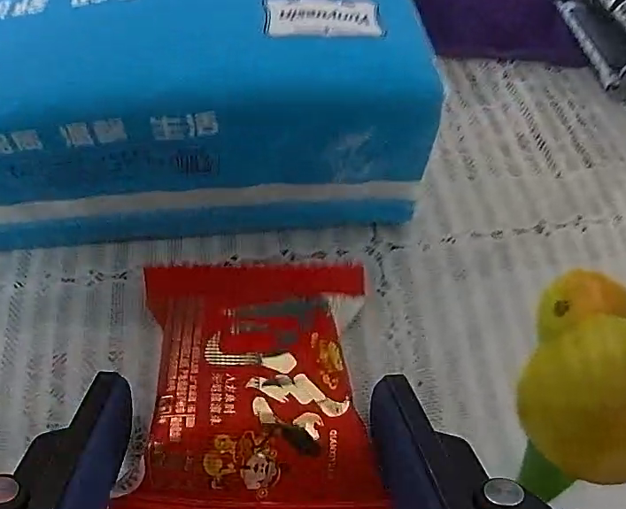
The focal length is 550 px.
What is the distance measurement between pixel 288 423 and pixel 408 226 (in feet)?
0.249

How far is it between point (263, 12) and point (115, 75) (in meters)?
0.037

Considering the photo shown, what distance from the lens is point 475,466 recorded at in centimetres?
8.6

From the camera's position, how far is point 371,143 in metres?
0.121

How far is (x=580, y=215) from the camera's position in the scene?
0.163 meters

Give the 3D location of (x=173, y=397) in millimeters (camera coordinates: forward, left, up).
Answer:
(107, 28, -30)

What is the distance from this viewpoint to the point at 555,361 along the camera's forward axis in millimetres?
136

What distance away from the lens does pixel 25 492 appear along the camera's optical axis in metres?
0.070

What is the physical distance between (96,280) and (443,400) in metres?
0.100

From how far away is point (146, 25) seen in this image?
0.114 meters

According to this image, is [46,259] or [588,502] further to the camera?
[46,259]

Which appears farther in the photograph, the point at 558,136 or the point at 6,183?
the point at 558,136

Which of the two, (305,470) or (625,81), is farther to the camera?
(625,81)

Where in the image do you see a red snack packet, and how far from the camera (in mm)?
(253,416), 105 mm

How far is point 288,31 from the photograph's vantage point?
0.374 feet

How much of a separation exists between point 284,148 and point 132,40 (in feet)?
0.141

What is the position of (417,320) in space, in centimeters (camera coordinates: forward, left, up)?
(14.3, -2.8, -1.7)

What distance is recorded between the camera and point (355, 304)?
0.138 m
